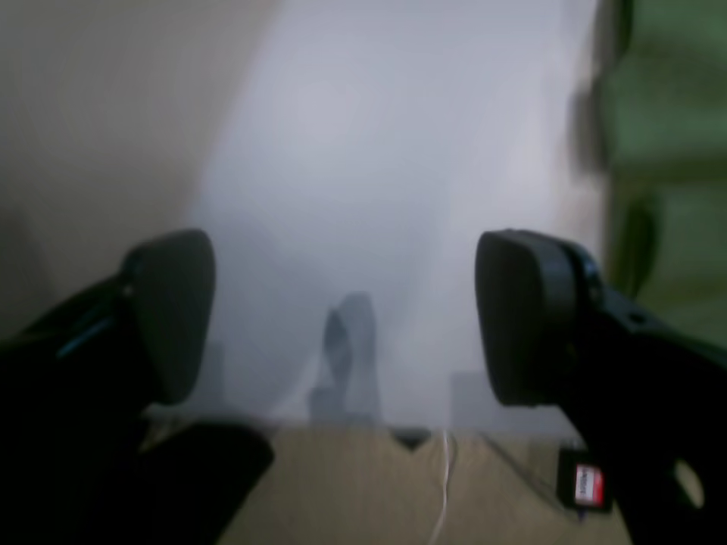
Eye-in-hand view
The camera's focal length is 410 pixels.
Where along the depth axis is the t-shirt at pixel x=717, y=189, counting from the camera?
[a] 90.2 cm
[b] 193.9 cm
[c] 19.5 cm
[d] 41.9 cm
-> [c] 19.5 cm
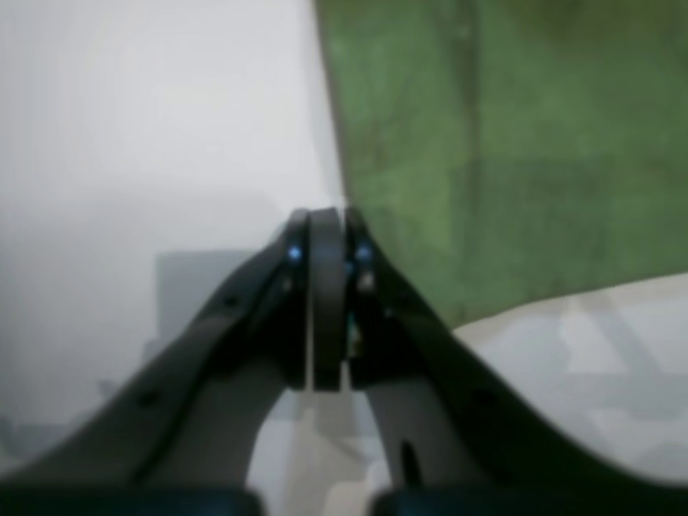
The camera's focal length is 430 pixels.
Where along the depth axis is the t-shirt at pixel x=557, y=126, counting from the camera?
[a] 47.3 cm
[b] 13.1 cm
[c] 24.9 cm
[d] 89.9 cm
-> [b] 13.1 cm
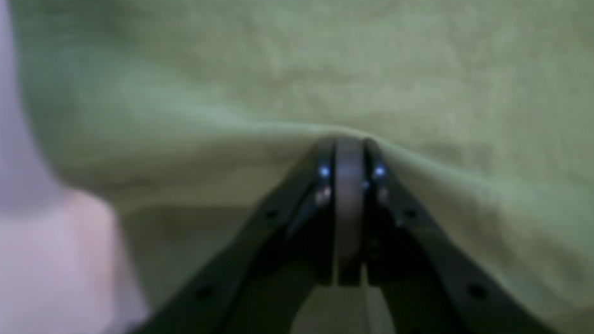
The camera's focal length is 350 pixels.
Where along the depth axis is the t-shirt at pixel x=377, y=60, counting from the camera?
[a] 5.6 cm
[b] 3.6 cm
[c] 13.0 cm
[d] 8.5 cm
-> [c] 13.0 cm
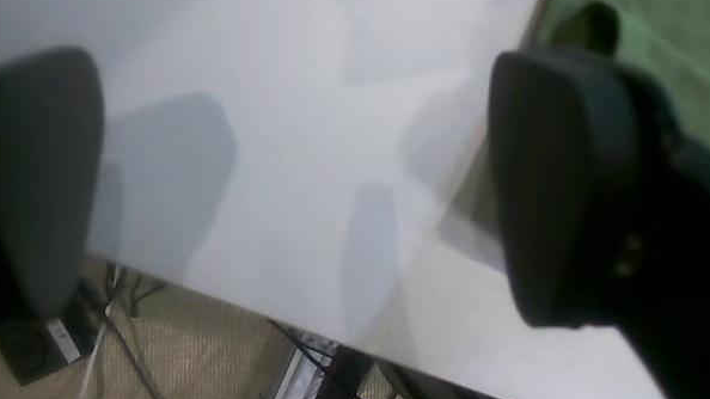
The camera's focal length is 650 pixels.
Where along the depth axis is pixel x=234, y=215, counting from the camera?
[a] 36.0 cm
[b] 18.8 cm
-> [b] 18.8 cm
